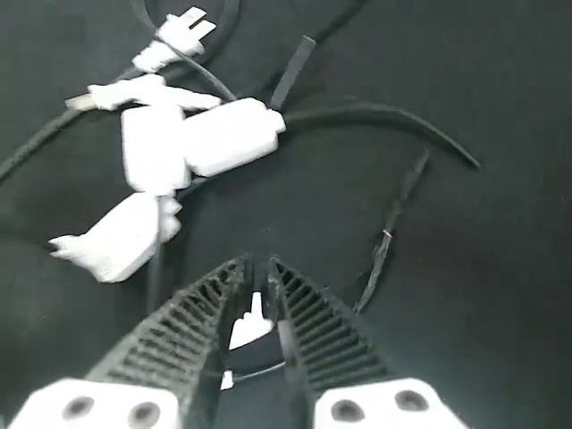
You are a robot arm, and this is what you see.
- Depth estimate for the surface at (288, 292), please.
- 11.6 centimeters from the camera.
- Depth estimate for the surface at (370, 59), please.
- 24.3 centimeters from the camera.
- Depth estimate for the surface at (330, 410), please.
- 7.4 centimeters from the camera.
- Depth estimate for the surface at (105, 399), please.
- 7.4 centimeters from the camera.
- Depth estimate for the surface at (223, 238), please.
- 23.8 centimeters from the camera.
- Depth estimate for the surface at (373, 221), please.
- 23.2 centimeters from the camera.
